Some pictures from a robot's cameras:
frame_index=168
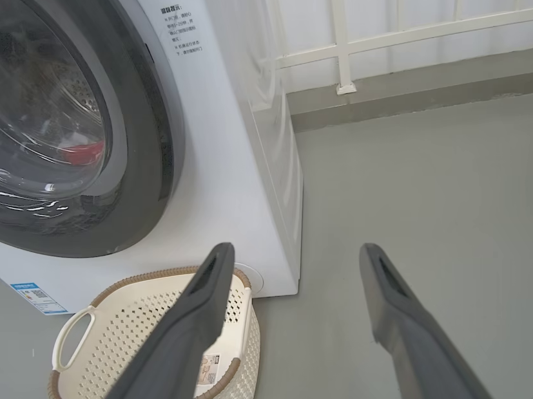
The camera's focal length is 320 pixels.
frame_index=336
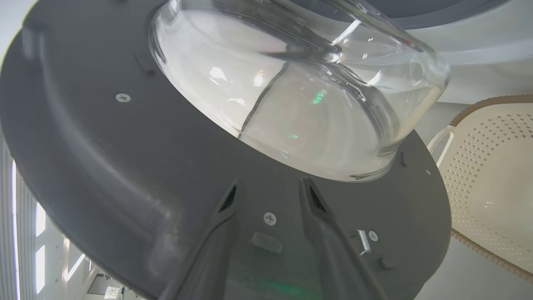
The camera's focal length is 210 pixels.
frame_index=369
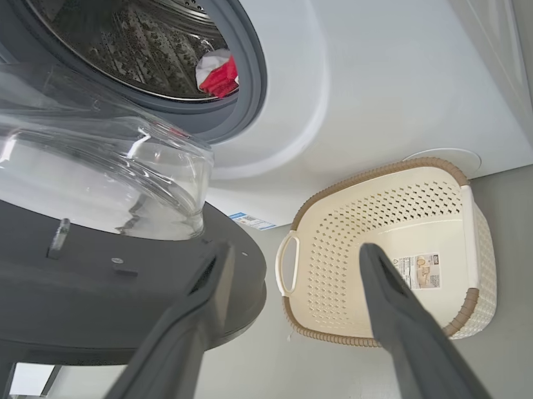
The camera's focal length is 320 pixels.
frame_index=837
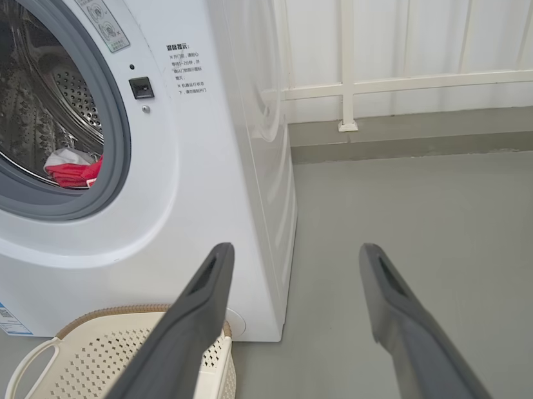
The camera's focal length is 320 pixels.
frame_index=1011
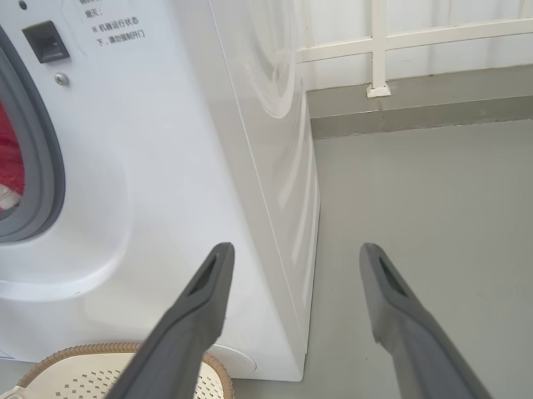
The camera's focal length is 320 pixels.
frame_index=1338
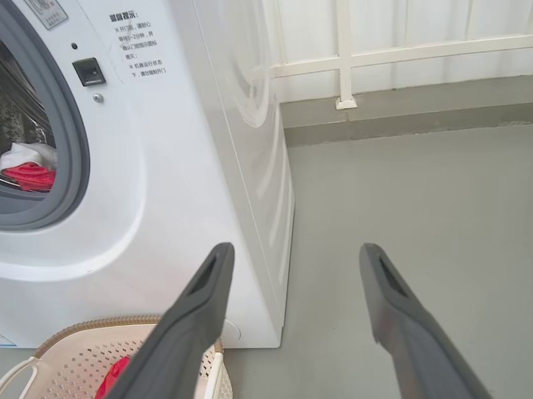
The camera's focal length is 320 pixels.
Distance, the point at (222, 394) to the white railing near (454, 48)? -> 109.6 centimetres
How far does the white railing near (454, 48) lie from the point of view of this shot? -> 92.9 centimetres
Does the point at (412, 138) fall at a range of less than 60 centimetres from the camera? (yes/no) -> no
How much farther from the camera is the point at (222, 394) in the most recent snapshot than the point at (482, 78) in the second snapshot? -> 10.2 centimetres
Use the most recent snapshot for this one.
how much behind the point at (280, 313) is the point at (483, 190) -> 20.3 centimetres
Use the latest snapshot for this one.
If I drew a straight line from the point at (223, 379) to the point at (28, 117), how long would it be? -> 58.3 centimetres
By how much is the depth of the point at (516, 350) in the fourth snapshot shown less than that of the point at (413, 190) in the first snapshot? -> 27.0 centimetres
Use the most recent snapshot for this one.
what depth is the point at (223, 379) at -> 39.0 centimetres
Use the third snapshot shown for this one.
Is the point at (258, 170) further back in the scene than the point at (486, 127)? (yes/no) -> yes
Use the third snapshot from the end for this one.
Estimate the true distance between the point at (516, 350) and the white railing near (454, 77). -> 87.7 centimetres
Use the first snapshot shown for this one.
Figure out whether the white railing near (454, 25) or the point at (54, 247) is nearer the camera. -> the point at (54, 247)
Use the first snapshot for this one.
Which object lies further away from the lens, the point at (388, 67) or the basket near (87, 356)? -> the point at (388, 67)
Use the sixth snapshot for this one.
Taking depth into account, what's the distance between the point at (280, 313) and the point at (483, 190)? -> 56.9 centimetres
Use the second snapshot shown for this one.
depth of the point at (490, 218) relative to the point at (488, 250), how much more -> 7.5 centimetres
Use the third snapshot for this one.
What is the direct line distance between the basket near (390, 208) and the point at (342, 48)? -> 29.0 centimetres
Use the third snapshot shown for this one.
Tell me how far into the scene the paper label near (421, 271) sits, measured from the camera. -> 44.9 centimetres
